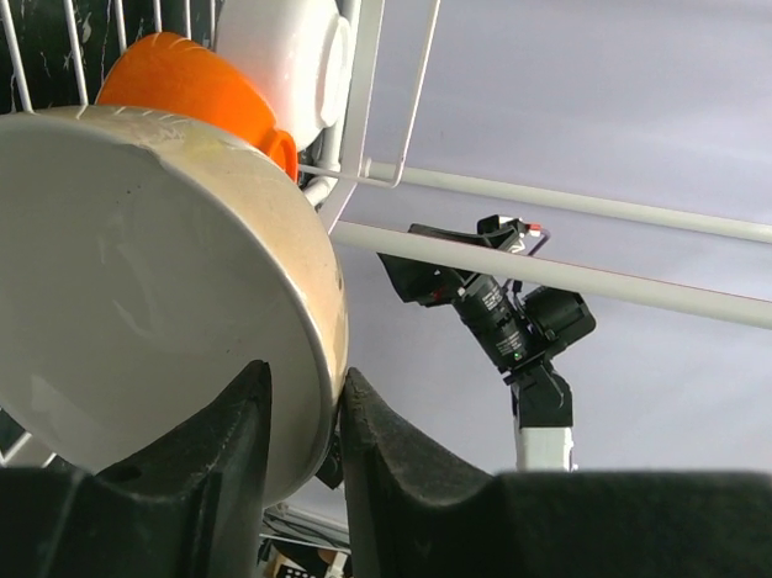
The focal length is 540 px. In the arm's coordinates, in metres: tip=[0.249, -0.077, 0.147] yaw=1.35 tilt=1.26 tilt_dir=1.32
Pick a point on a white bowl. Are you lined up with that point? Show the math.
White bowl: at (123, 249)
Spot straight below the gripper: (153, 322)
Offset right in the picture ≈ 0.008 m (measured parallel to the ground, though from here the point appears left of the landing spot)
Offset up in the picture ≈ 0.021 m
Picture right, in the arm's axes = (cos(yaw), sin(yaw)) = (cos(1.35), sin(1.35)) = (0.219, 0.976)
Picture up, in the arm's axes = (-sin(yaw), cos(yaw)) = (-0.976, 0.219)
Move = offset right * picture right + offset up * picture up = 0.008 * (0.219, 0.976) + 0.021 * (-0.976, 0.219) = (-0.019, 0.012) m
Goal = tip + move = (0.249, -0.077) + (-0.019, 0.012) = (0.230, -0.065) m
Length of the move = sqrt((-0.019)^2 + 0.012^2) = 0.022 m
Lined up (within 0.02 m)? 0.022 >= 0.02, so no
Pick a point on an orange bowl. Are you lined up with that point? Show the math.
Orange bowl: at (170, 77)
Spot straight below the gripper: (153, 322)
Offset right in the picture ≈ 0.095 m
Offset up in the picture ≈ 0.019 m
Picture right, in the arm's axes = (cos(yaw), sin(yaw)) = (cos(1.35), sin(1.35)) = (0.219, 0.976)
Picture up, in the arm's axes = (-sin(yaw), cos(yaw)) = (-0.976, 0.219)
Move = offset right * picture right + offset up * picture up = 0.095 * (0.219, 0.976) + 0.019 * (-0.976, 0.219) = (0.002, 0.097) m
Goal = tip + move = (0.249, -0.077) + (0.002, 0.097) = (0.251, 0.020) m
Length of the move = sqrt(0.002^2 + 0.097^2) = 0.097 m
Lined up (within 0.02 m)? 0.097 >= 0.02, so no
